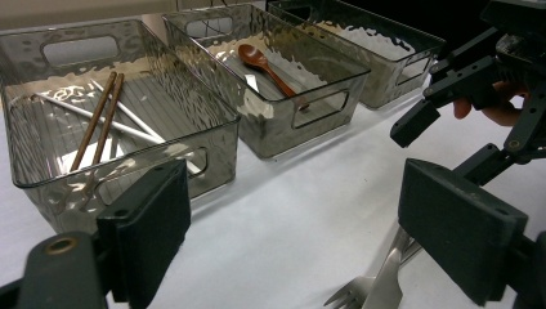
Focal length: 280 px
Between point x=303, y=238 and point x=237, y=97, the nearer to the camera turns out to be point x=303, y=238.
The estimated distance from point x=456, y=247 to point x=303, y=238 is 7.0 inches.
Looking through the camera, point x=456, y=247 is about 2.8 inches away.
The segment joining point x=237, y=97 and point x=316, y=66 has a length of 6.1 inches.
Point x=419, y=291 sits 8.6 inches from the camera.
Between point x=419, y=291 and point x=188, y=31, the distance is 17.4 inches.
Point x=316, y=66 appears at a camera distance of 15.6 inches.
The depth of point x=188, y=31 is 16.9 inches.
